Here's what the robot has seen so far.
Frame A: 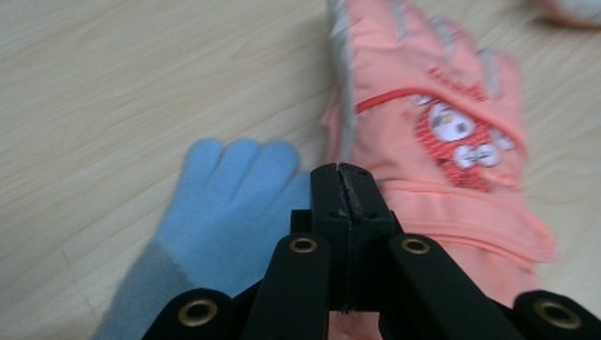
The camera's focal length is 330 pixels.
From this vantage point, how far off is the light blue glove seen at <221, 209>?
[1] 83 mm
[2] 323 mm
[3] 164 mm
3
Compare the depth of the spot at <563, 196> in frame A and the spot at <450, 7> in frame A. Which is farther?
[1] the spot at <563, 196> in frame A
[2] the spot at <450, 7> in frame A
2
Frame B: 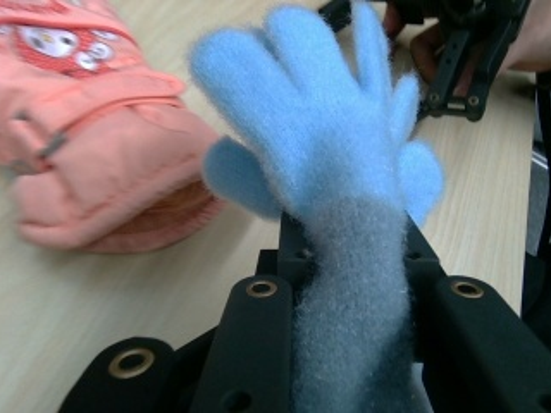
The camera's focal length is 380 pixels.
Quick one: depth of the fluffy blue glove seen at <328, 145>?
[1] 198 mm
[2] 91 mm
2
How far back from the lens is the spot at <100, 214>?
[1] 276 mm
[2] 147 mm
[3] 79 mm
2
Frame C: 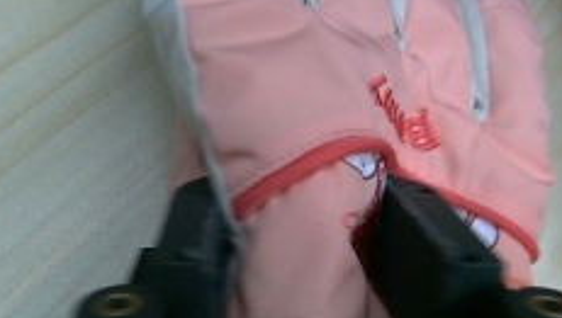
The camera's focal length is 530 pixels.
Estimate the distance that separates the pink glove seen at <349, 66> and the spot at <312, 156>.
21 mm
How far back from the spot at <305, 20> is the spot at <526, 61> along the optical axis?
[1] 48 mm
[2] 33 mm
2
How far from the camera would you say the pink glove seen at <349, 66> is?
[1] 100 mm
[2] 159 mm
1
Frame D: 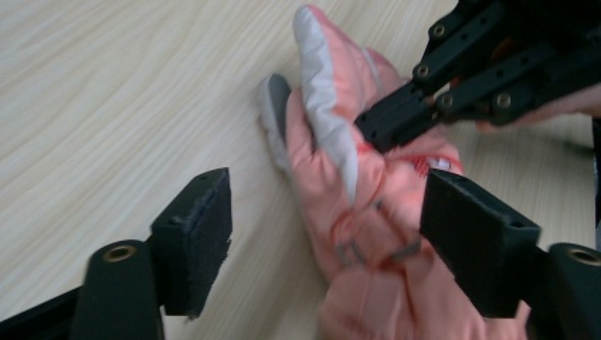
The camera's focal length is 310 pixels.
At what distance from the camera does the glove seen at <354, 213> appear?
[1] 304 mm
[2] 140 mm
2
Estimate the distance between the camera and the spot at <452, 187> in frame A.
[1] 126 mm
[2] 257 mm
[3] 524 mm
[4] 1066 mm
1
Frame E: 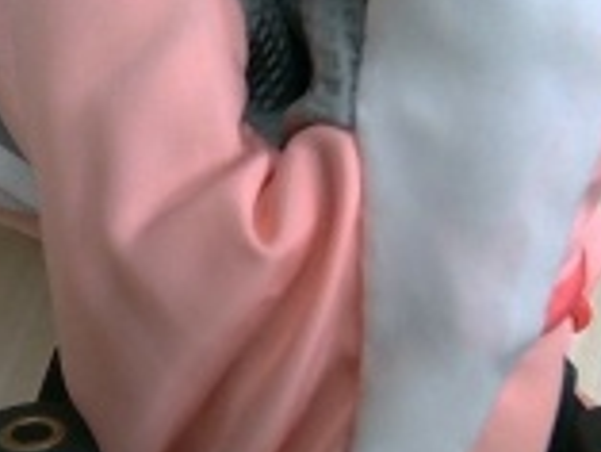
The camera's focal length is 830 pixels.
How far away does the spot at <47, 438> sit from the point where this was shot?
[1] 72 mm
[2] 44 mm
1
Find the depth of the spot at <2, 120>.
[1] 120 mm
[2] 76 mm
2
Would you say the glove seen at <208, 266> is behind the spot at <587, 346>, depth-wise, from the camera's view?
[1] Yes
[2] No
2
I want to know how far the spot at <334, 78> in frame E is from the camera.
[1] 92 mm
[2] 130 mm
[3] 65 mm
3
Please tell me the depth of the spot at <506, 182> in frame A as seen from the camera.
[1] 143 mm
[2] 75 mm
1
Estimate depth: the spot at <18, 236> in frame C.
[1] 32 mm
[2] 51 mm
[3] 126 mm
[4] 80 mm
3
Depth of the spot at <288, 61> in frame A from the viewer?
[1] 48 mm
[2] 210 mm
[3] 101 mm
2
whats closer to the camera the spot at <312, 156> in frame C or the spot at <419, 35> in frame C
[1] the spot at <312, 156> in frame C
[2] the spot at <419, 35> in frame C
1
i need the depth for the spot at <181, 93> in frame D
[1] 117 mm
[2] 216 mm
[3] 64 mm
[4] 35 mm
2
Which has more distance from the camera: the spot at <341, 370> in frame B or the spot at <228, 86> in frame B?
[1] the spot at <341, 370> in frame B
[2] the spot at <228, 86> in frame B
2
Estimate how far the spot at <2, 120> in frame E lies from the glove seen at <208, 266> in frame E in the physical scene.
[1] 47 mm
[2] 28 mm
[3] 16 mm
2
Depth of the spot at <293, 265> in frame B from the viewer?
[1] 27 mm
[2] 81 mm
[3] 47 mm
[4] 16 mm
2
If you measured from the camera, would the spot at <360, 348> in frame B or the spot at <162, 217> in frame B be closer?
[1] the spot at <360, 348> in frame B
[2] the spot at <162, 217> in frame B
1
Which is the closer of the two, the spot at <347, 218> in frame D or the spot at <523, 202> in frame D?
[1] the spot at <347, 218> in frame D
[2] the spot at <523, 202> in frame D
1
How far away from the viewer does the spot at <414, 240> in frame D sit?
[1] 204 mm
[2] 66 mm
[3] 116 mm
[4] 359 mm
3
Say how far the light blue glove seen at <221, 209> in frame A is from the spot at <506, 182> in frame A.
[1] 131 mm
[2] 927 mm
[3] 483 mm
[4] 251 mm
1
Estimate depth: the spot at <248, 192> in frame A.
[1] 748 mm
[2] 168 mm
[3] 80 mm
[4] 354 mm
2
